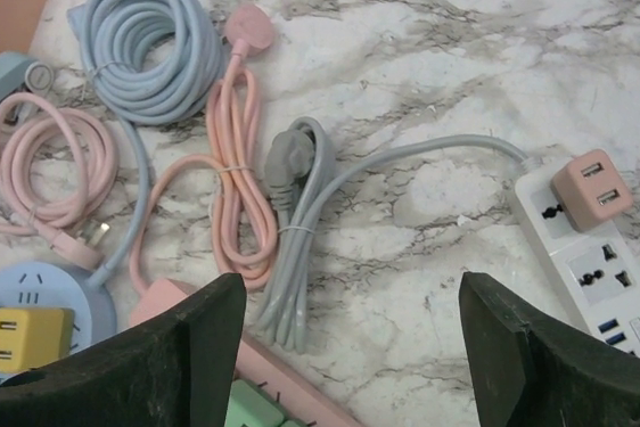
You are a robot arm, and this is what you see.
Is the long pink power strip less than 50 centimetres from where the fingers end?
Yes

What direction, left or right, puts the gripper in line with the yellow plug at (29, 343)? Reply in plain English.
Hmm, left.

How far must I push the gripper forward so the fingertips line up with the yellow plug at (29, 343), in centimeters? Reply in plain English.
Looks like 6.0 centimetres.

